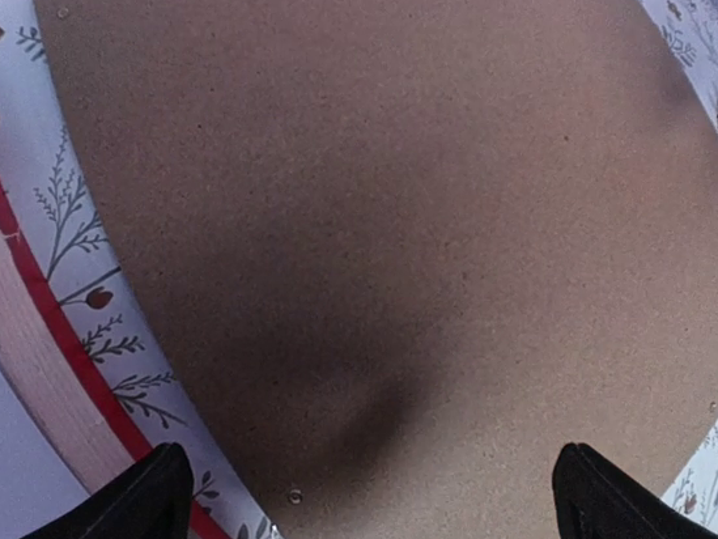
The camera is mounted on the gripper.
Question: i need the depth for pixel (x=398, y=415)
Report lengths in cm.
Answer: 13.1 cm

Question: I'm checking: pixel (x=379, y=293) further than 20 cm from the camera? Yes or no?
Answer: no

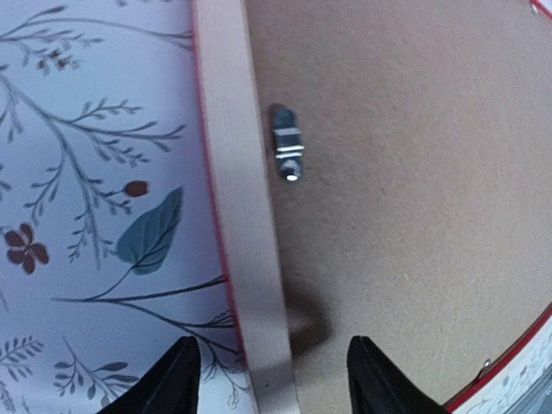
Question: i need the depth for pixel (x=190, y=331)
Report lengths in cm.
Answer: 9.9 cm

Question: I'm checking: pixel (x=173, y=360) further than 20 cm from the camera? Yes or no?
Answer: no

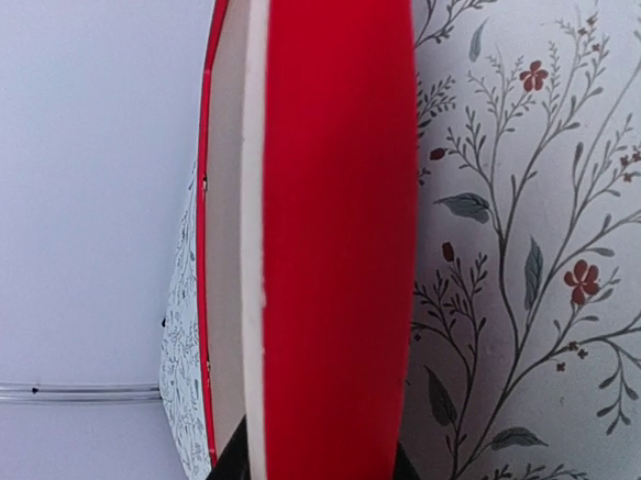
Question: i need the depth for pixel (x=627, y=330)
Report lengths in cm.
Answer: 10.0 cm

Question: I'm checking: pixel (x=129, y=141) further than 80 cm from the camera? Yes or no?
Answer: no

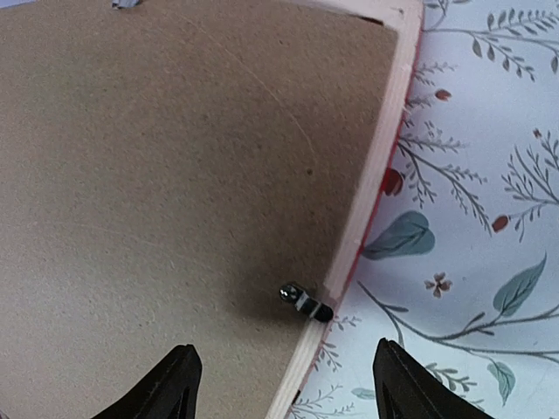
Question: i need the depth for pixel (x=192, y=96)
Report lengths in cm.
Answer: 11.4 cm

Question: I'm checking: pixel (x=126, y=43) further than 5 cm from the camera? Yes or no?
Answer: yes

